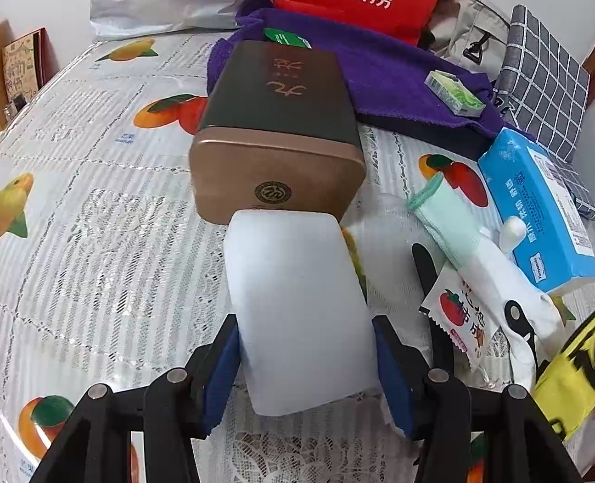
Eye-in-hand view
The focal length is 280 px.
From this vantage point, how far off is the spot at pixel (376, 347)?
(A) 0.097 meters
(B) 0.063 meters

A

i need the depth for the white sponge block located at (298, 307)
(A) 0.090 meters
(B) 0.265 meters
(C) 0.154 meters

A

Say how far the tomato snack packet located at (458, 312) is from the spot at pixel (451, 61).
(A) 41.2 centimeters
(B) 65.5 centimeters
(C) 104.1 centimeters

A

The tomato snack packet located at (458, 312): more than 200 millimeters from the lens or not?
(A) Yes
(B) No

B

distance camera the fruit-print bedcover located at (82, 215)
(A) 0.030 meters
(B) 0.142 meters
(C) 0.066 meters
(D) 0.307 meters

B

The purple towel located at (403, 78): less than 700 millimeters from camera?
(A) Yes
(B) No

A

